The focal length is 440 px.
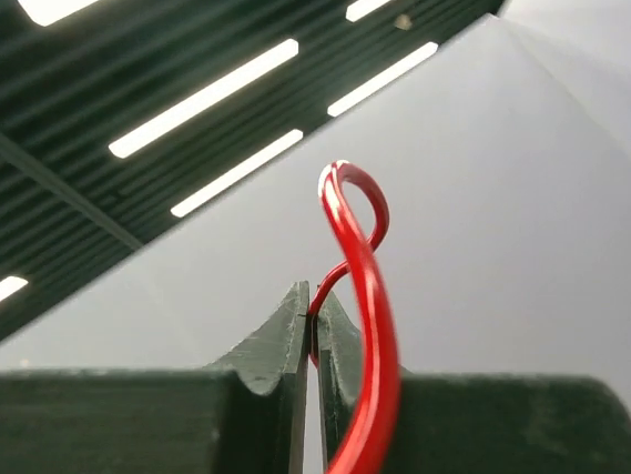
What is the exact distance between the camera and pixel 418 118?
2.659 ft

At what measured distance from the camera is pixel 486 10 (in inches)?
149.26

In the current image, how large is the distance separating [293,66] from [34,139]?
1551 millimetres

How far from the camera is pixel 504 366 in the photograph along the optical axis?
691mm

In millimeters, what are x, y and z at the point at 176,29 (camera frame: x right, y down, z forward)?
(-636, -950, 1992)

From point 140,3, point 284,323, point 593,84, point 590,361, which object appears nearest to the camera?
point 284,323

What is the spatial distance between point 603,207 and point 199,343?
2.426ft

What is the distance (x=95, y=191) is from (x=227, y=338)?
222.4cm

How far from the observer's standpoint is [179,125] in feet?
8.384

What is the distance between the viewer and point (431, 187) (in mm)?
773

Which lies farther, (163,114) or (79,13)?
(163,114)

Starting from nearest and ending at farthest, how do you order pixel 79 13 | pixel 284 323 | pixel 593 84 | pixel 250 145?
1. pixel 284 323
2. pixel 593 84
3. pixel 79 13
4. pixel 250 145

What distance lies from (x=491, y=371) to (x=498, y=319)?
85 mm

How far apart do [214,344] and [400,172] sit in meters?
0.433

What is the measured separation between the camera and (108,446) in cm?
3.0

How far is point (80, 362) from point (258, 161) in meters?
2.913

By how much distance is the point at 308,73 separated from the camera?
297.3 cm

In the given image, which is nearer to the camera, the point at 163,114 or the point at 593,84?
the point at 593,84

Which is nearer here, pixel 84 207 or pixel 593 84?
pixel 593 84

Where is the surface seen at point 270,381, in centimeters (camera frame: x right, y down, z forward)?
(-0.7, 2.3, 7.0)

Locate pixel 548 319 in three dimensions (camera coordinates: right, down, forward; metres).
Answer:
(0.386, 0.136, 0.713)

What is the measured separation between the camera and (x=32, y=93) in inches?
71.43

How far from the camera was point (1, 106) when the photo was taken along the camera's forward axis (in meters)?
1.764
